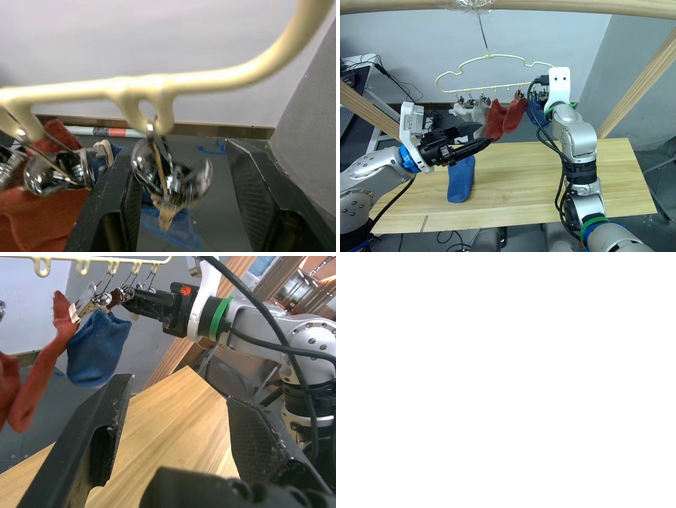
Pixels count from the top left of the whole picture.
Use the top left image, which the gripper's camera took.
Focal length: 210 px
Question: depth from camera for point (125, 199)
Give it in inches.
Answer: 2.5 inches

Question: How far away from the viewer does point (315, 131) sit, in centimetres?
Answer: 72.2 centimetres

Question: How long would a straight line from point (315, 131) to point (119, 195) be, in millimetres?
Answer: 850 millimetres

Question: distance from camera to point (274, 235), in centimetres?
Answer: 6.4 centimetres

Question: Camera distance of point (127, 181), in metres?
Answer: 0.069 metres

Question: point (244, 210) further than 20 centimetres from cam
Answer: Nope

